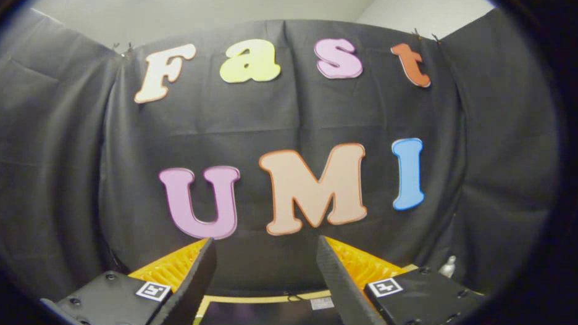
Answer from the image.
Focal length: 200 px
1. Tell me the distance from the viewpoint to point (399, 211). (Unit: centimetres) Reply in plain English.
Somewhere near 70.8 cm.
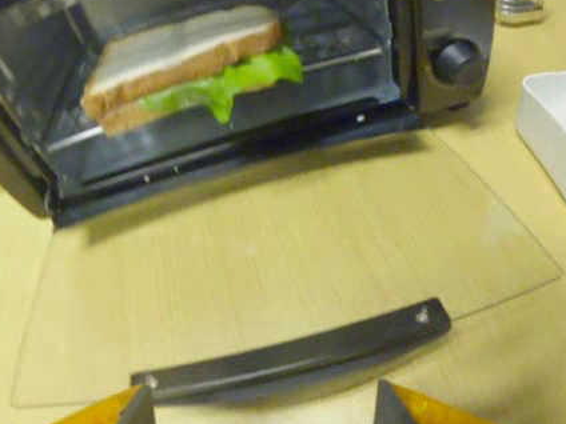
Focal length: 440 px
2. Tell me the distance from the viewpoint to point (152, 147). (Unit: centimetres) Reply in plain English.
Somewhere near 25.7 cm.
